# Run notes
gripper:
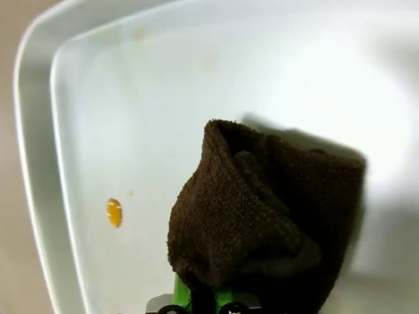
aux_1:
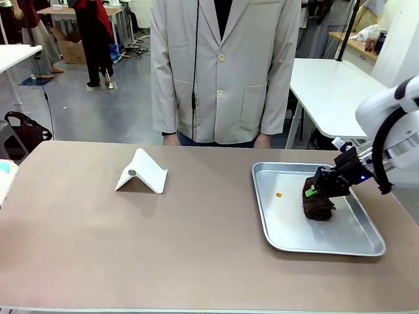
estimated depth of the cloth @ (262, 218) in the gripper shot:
10.4 centimetres
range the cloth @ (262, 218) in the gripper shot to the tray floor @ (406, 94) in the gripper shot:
7.0 centimetres
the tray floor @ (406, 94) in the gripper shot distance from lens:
10.4 centimetres
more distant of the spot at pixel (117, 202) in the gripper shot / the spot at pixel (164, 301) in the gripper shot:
the spot at pixel (117, 202) in the gripper shot
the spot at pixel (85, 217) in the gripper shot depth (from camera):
22.9 centimetres
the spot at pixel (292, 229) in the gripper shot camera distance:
10.7 centimetres
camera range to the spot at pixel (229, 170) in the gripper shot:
10.8 centimetres
